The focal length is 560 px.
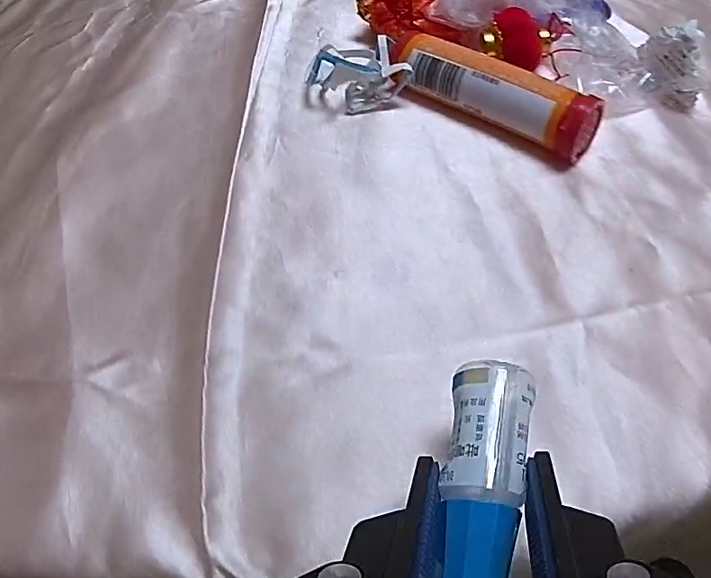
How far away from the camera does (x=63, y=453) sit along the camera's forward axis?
15.4cm

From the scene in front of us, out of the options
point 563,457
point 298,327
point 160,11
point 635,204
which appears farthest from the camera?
point 160,11

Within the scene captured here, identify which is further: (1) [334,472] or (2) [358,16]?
(2) [358,16]

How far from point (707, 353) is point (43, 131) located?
0.329 m

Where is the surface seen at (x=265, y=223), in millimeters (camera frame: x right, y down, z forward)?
(-34, -24, 203)

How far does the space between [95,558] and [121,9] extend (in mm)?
369

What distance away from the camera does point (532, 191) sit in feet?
0.680

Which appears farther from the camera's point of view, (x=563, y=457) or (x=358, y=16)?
(x=358, y=16)

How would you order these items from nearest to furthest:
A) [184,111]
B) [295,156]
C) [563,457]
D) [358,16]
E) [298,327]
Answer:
[563,457] → [298,327] → [295,156] → [184,111] → [358,16]

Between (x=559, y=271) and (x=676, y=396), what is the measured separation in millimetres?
59

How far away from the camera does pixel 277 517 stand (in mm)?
140

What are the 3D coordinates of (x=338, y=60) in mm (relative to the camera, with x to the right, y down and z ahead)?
(-12, -106, 245)

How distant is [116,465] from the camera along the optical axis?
150 mm

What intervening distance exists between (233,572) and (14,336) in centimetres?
12.3

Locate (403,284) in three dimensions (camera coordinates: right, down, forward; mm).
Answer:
(16, -1, 182)

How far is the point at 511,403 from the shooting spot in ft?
0.373

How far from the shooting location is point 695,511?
0.442ft

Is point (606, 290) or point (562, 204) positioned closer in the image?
point (606, 290)

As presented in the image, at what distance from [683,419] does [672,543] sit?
43 mm

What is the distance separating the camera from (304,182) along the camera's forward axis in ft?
0.708

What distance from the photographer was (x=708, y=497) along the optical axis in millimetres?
134

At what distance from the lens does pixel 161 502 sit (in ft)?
0.469

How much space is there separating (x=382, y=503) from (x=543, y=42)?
0.729 feet
